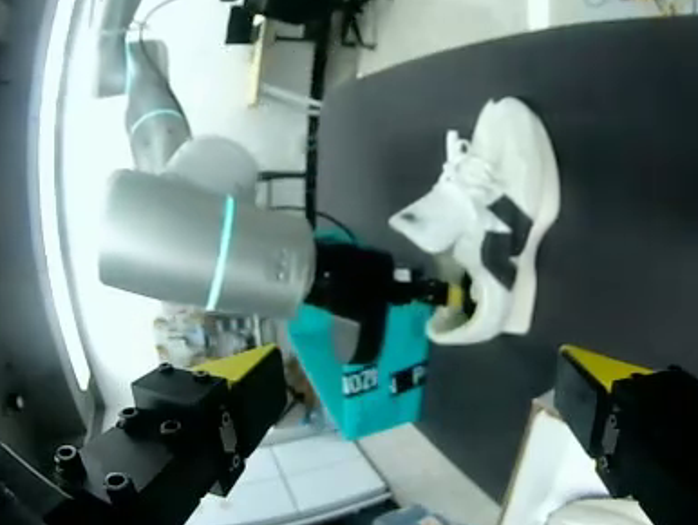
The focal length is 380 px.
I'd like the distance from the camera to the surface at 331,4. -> Roughly 2.063 m from the viewpoint.
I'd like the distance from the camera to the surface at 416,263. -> Roughly 0.662 m from the viewpoint.
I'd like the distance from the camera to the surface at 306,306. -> Roughly 1.002 m from the viewpoint.
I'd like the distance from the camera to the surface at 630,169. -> Roughly 0.280 m from the viewpoint.
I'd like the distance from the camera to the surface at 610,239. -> Roughly 0.314 m from the viewpoint.
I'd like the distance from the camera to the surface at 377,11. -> Roughly 2.185 m from the viewpoint.
